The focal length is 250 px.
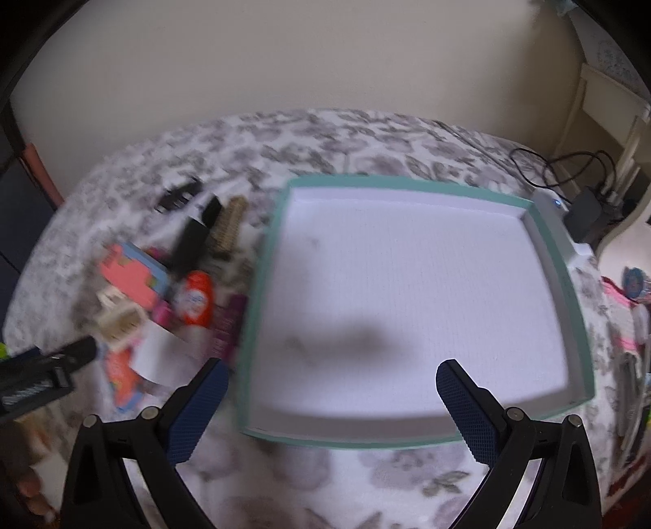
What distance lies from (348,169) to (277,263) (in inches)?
6.18

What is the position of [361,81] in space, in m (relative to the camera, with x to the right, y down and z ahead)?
(0.059, -0.382, 0.347)

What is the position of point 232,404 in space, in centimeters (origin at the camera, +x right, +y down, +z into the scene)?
(-7.2, 8.7, 16.2)

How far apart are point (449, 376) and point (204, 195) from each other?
304 millimetres

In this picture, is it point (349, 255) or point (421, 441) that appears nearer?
point (421, 441)

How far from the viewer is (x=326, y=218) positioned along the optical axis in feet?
0.787

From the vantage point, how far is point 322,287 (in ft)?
0.666

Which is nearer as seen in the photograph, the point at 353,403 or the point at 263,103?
the point at 353,403

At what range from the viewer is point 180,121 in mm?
442

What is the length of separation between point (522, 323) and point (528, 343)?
19 mm

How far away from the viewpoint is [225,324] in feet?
0.602

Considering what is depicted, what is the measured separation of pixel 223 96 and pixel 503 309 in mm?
619

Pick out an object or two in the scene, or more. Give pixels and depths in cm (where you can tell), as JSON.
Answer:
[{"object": "shallow tray", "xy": [269, 253], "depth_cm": 19.7}, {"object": "plain cream wall", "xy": [285, 62]}]

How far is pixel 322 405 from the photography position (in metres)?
0.159

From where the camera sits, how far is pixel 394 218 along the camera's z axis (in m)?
0.236

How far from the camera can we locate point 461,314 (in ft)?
0.602

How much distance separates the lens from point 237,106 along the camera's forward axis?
1.348 ft

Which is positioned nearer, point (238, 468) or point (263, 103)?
point (238, 468)
